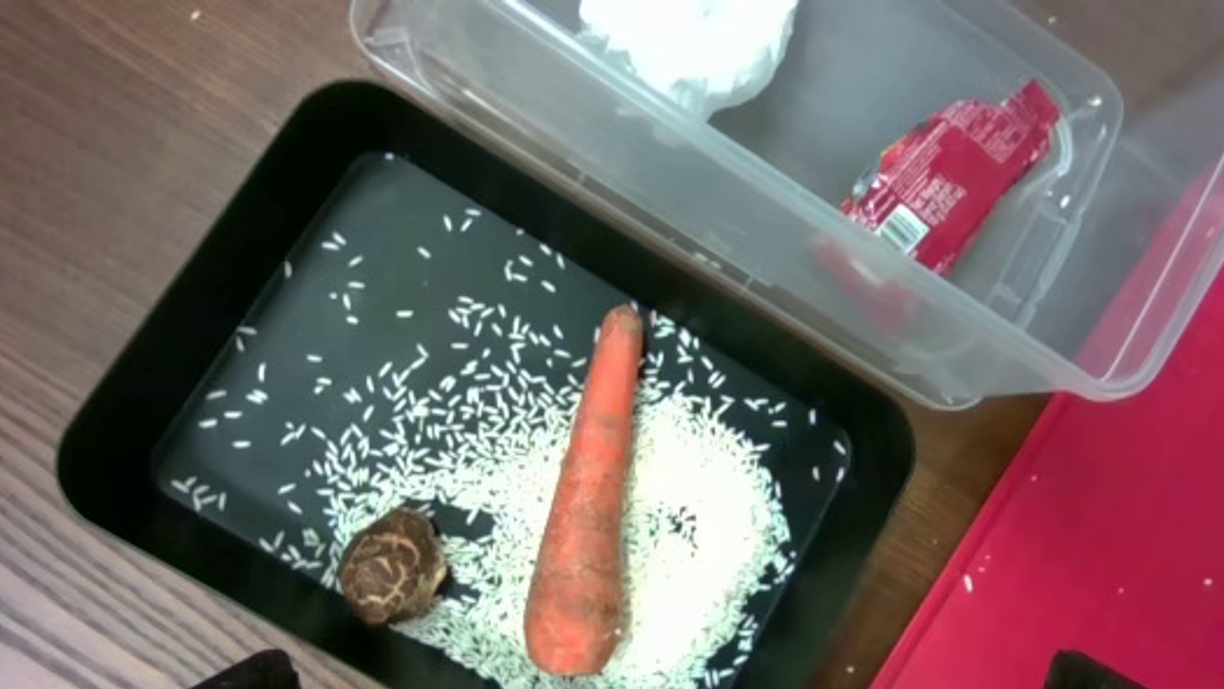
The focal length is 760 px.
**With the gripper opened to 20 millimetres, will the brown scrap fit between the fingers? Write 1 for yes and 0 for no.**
0

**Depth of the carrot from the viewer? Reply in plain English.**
Around 288 millimetres.

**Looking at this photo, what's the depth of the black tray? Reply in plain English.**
It's roughly 269 millimetres from the lens.

